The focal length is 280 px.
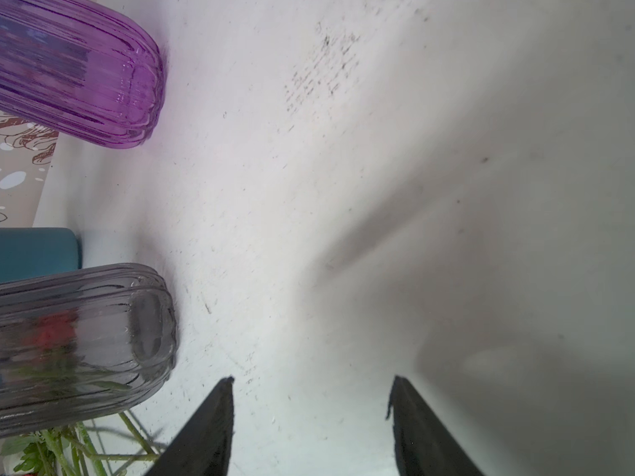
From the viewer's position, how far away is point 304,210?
0.462ft

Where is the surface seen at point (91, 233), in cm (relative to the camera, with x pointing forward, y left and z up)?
(37.0, 29.8, 0.6)

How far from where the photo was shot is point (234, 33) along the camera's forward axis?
182 millimetres

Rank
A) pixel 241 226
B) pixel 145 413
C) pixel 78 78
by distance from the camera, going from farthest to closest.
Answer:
1. pixel 145 413
2. pixel 78 78
3. pixel 241 226

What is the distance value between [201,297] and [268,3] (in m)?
0.179

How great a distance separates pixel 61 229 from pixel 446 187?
500 mm

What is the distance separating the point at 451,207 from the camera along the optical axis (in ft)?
0.325

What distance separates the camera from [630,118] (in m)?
0.073

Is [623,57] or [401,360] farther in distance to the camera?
[401,360]

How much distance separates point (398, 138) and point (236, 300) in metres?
0.124

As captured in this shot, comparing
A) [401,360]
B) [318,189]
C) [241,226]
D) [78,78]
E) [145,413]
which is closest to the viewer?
[401,360]

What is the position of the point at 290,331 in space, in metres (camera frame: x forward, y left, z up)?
(0.144, 0.014, -0.044)

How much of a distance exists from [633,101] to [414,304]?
0.260 ft

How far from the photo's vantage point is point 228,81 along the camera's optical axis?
18.4cm

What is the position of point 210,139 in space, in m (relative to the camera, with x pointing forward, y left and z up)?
(0.196, 0.075, 0.064)

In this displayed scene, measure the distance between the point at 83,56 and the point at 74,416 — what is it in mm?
235

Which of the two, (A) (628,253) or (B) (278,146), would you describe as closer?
(A) (628,253)

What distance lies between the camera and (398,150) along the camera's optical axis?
0.111 metres

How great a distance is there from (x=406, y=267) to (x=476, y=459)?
0.200ft

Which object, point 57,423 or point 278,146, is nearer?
point 278,146

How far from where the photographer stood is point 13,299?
7.06 inches

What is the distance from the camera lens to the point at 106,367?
187mm

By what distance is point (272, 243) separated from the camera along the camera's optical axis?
0.154 meters
